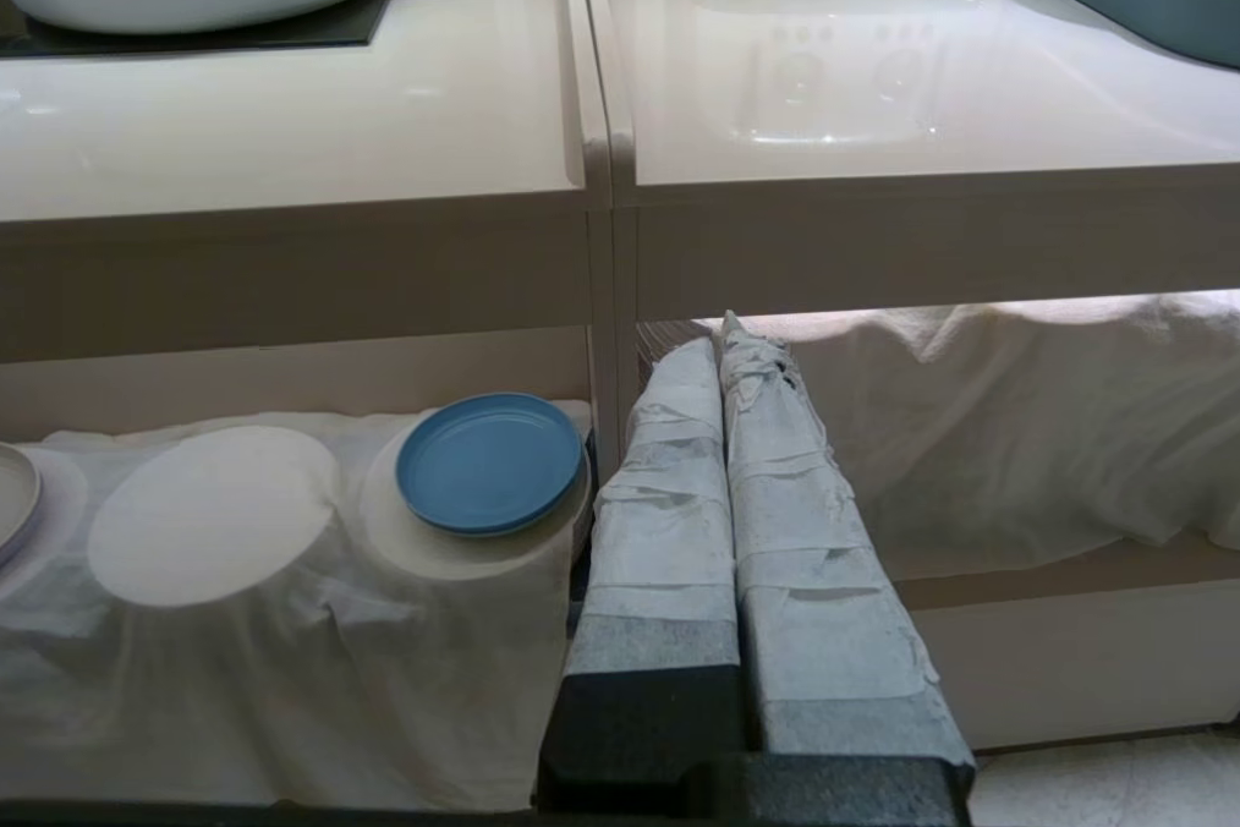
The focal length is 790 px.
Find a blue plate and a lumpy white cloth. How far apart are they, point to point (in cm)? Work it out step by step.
Blue plate: pixel (489, 454), depth ≈ 84.5 cm
Lumpy white cloth: pixel (1055, 426), depth ≈ 78.1 cm
Gap across the image ≈ 57.6 cm
Depth gap = 84.5 − 78.1 = 6.4 cm
Total distance = √(gap across the image² + depth gap²) = √(57.6² + 6.4²) = 58.0 cm
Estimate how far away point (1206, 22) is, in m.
0.593
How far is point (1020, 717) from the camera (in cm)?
103.8
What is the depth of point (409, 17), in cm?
68.3
